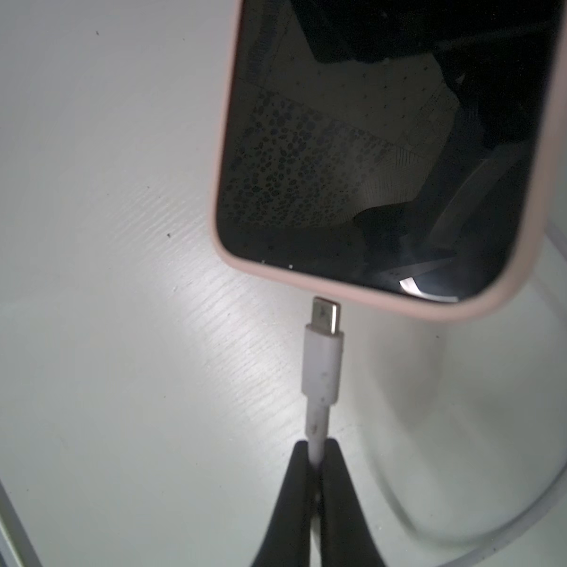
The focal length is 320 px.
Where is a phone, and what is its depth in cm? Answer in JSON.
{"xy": [397, 107], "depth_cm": 6.9}
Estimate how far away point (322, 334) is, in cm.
8.3
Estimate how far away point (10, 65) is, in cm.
17.4
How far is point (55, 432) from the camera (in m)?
0.174
